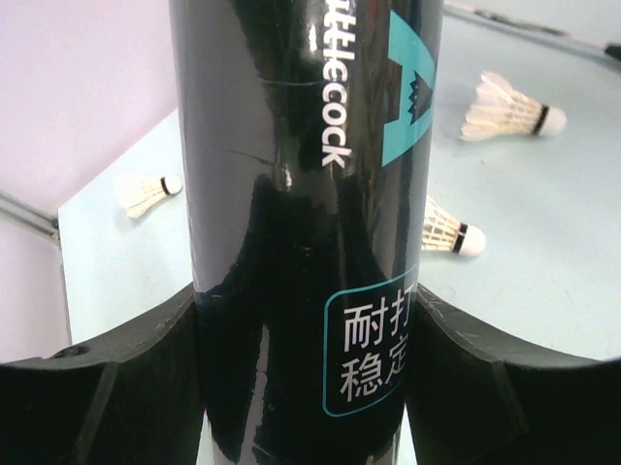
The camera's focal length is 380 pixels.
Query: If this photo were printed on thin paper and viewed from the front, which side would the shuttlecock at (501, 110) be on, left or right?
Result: Right.
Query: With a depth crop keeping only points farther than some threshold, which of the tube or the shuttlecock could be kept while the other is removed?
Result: The shuttlecock.
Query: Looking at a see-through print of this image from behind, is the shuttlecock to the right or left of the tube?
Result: Left.
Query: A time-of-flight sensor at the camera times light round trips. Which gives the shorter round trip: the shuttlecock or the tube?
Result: The tube.
